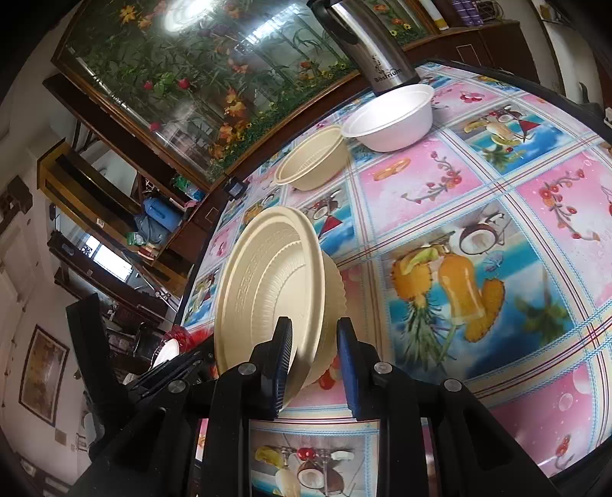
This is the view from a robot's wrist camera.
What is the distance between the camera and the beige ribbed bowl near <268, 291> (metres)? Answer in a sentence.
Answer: I'd say 0.216 m.
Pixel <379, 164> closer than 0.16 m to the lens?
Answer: No.
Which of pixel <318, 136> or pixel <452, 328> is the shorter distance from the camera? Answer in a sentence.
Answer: The nearer one is pixel <452, 328>.
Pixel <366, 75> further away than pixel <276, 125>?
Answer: No.
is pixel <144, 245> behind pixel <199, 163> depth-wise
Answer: Yes.
